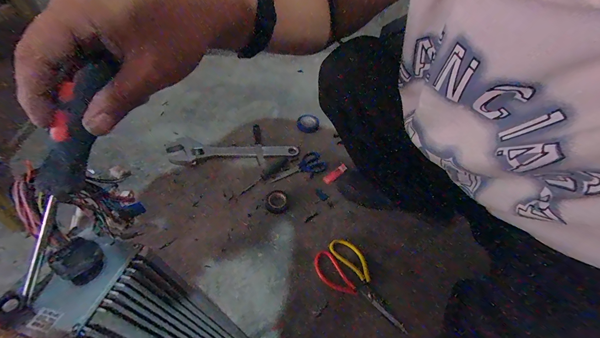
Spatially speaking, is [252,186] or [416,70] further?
[252,186]

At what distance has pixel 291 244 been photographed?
0.58 metres

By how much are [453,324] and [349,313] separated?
17.7 cm

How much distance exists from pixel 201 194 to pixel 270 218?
0.598 ft

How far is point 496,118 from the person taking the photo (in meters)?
0.19

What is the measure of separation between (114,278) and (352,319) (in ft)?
1.40

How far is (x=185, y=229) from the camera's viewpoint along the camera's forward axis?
58.8 cm

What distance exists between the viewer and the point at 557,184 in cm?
17.9

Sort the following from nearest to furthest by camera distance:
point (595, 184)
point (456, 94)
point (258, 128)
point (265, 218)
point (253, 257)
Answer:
point (595, 184)
point (456, 94)
point (253, 257)
point (265, 218)
point (258, 128)

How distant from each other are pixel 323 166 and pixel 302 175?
64 mm

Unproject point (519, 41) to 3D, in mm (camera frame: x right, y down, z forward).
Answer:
(127, -73, 151)

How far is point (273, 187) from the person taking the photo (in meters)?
0.68

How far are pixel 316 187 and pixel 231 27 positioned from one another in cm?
47.6

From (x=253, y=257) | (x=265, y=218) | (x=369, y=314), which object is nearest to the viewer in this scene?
(x=369, y=314)

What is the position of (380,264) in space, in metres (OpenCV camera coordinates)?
(0.168, 0.200, 0.550)

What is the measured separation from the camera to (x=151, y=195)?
607mm

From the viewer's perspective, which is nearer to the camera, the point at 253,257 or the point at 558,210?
the point at 558,210

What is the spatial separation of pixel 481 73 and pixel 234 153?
63.8cm

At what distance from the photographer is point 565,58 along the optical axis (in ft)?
0.45

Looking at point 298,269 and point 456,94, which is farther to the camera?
point 298,269

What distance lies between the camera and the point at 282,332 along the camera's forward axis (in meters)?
0.48

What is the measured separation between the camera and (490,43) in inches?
6.47

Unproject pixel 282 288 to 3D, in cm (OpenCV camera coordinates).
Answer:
(-3.5, 23.9, 52.5)
